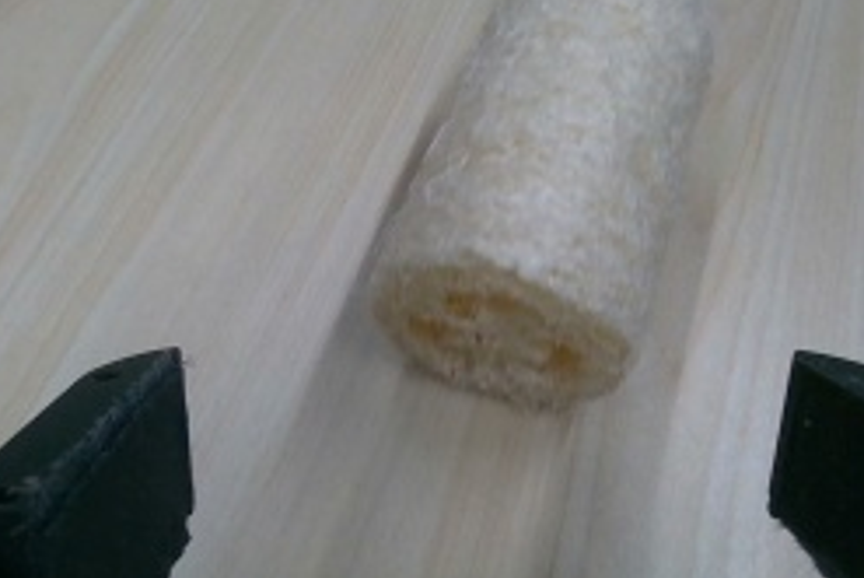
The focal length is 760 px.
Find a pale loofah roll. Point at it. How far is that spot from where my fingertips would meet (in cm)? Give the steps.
Where the fingertips would meet: pixel (481, 394), depth ≈ 11.4 cm
Pale loofah roll: pixel (515, 264), depth ≈ 11.1 cm
Ahead = object depth − fingertip depth = 11.1 − 11.4 = -0.3 cm
Right of the fingertips ≈ 0.5 cm
Down from the fingertips ≈ -1.9 cm
Straight-line distance = √(ahead² + right² + down²) = √((-0.3)² + 0.5² + (-1.9)²) = 2.0 cm
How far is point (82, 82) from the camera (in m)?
0.195
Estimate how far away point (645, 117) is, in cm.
13.0
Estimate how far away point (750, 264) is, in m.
0.172
